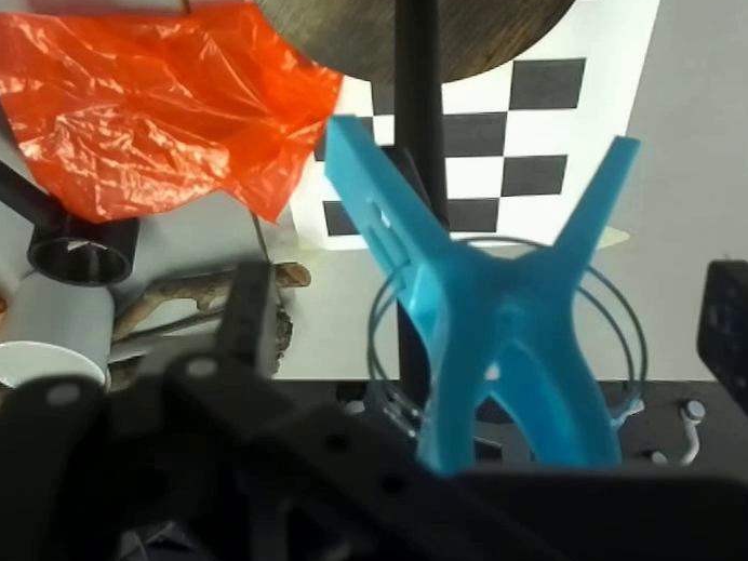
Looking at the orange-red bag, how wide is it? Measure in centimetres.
18.6 cm.

